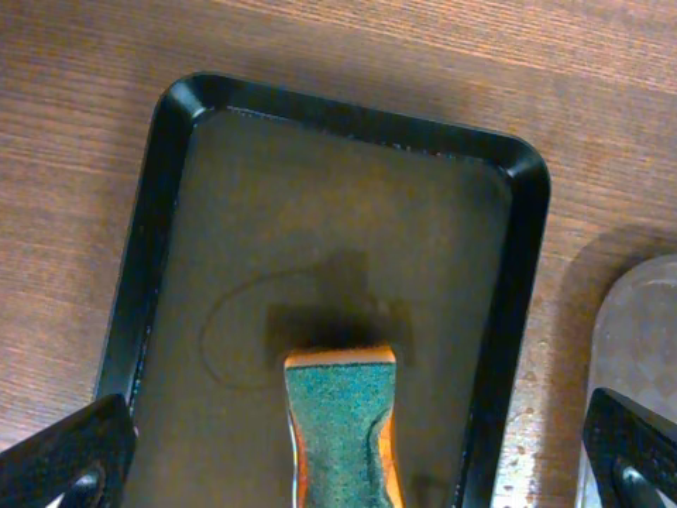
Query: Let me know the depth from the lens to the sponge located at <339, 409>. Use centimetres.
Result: 19.8
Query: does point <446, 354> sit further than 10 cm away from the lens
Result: Yes.
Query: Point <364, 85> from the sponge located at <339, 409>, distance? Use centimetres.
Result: 17.2
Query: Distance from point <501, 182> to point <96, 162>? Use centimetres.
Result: 22.1
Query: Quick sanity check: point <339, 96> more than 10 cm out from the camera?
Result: Yes.
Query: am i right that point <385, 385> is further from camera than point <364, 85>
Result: No.
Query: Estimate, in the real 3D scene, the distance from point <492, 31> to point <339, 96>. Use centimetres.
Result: 9.6
